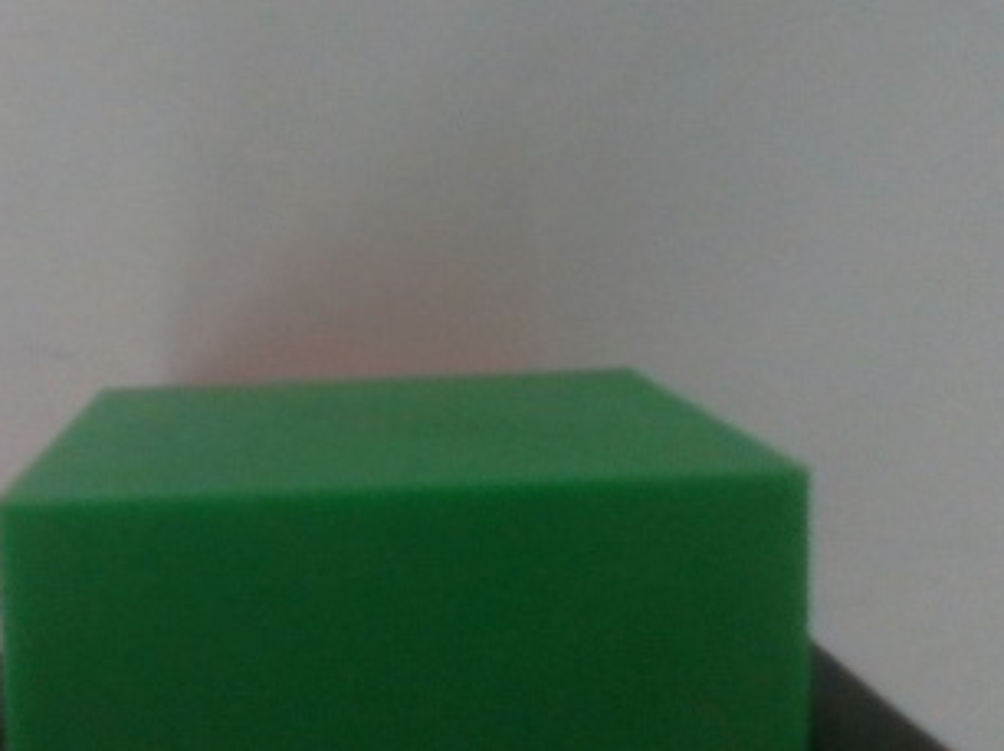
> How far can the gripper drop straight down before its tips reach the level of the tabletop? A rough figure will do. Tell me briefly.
The fingertips are 73 millimetres off the tabletop.
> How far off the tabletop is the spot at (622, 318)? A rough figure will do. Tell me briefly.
The spot at (622, 318) is 0 millimetres above the tabletop.
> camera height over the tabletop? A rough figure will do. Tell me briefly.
The lens's height over the tabletop is 189 millimetres.
